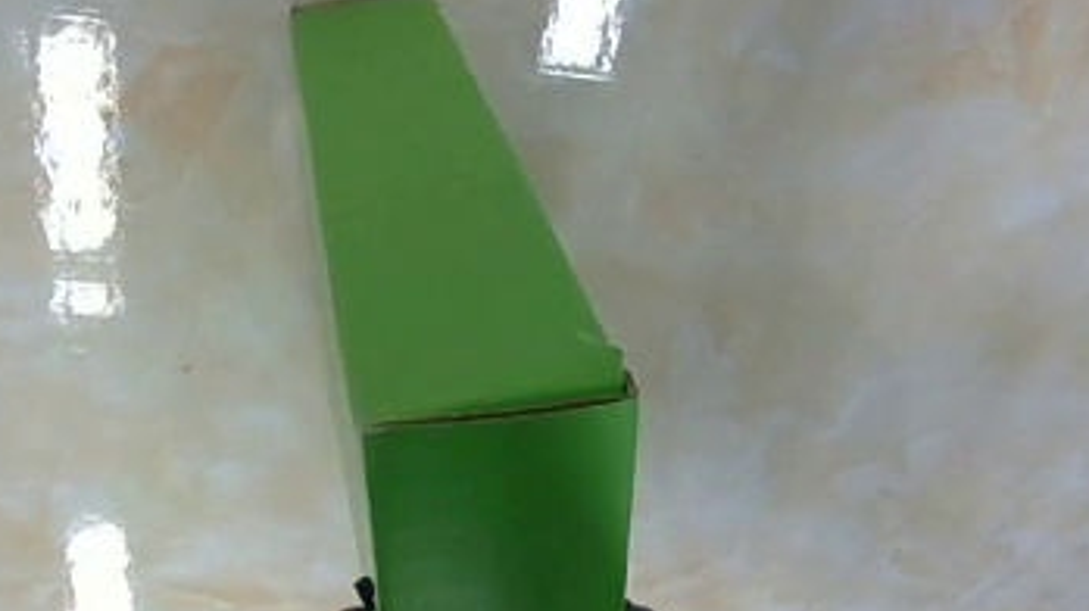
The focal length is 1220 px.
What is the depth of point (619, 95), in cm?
22.4
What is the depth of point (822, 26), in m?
0.225
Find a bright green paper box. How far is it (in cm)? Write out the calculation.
Location: (488, 388)
Edges: (362, 483), (634, 447)
Apparent size = √((634 − 362)² + (483 − 447)²) = 274 px
Physical size ≈ 2.4 cm
Depth = focal length × physical size / apparent size = 1220 × 2.4 / 274 = 10.7 cm
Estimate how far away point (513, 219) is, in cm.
13.0
